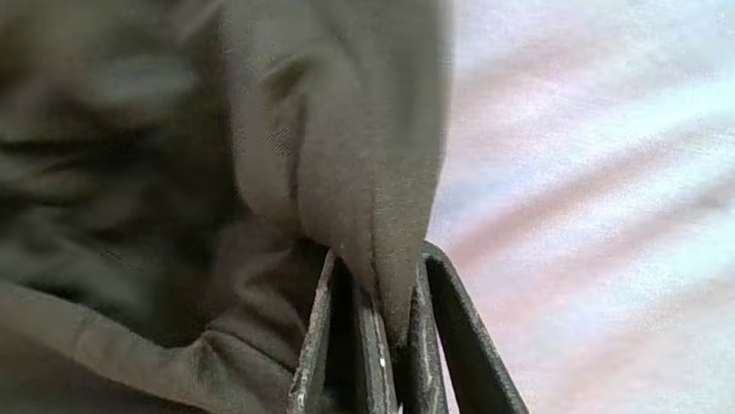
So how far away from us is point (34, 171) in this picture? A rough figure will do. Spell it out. Two hundred nineteen millimetres
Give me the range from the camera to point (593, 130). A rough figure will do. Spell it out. Two hundred twenty-nine millimetres
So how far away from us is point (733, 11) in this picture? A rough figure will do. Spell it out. Two hundred thirty-four millimetres
